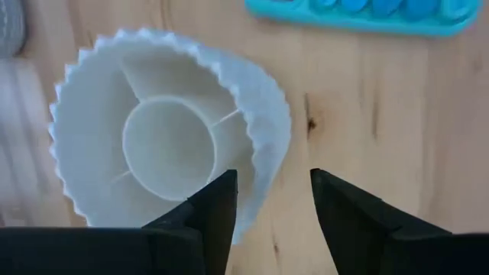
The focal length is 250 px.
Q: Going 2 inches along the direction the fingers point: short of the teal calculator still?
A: Yes.
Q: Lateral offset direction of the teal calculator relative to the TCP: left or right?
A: Right.
